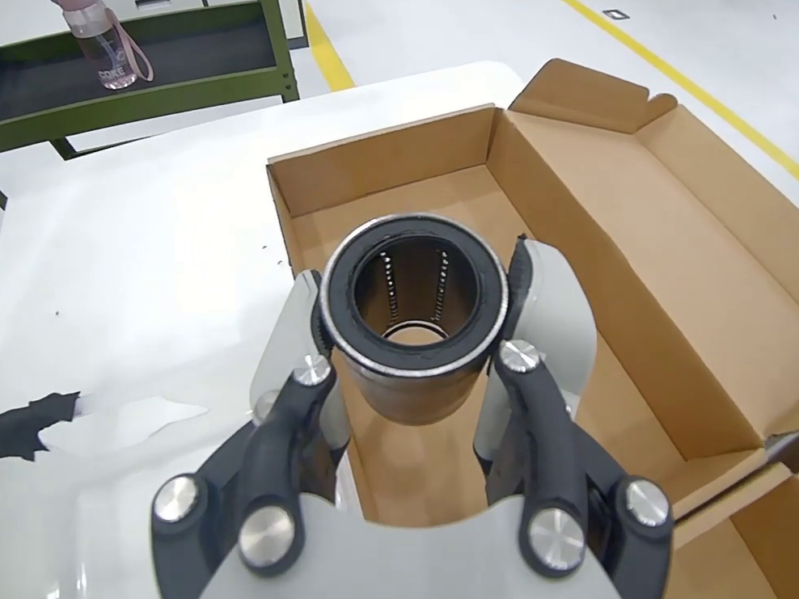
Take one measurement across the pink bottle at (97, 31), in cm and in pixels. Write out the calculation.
Real span ~ 8.7 cm
Endpoints: (79, 43), (117, 19)
Span in pixels = sqrt((117 - 79)**2 + (43 - 19)**2) = 45 px
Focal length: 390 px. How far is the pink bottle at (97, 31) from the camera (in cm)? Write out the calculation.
Depth = focal length * real span / span in pixels = 390 * 8.7 / 45 = 75.4 cm
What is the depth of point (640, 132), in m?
0.429
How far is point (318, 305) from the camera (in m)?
0.107
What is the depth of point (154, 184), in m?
0.384
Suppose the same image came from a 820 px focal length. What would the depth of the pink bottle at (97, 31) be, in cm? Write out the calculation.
Depth = focal length * real span / span in pixels = 820 * 8.7 / 45 = 158.5 cm
